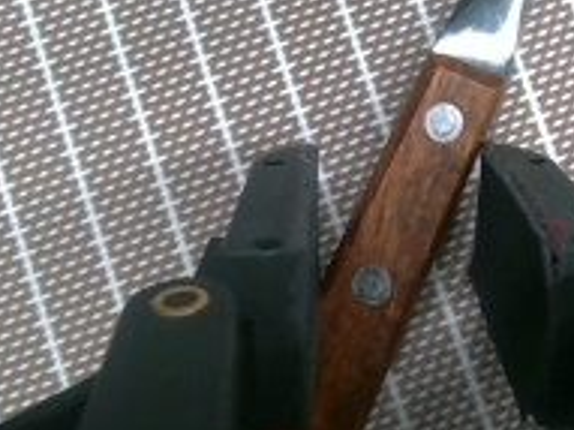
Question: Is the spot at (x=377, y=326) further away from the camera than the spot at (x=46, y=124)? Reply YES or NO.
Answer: NO.

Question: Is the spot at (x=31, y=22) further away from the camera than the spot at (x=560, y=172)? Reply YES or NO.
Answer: YES.

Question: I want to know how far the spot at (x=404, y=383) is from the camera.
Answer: The spot at (x=404, y=383) sits 13 cm from the camera.

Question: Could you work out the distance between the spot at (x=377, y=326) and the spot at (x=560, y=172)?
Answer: The actual distance between the spot at (x=377, y=326) and the spot at (x=560, y=172) is close to 4 cm.

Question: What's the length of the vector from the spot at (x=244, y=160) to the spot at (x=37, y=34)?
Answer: Taking depth into account, the spot at (x=244, y=160) and the spot at (x=37, y=34) are 5 cm apart.

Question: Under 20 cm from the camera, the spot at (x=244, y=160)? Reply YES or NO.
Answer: YES.

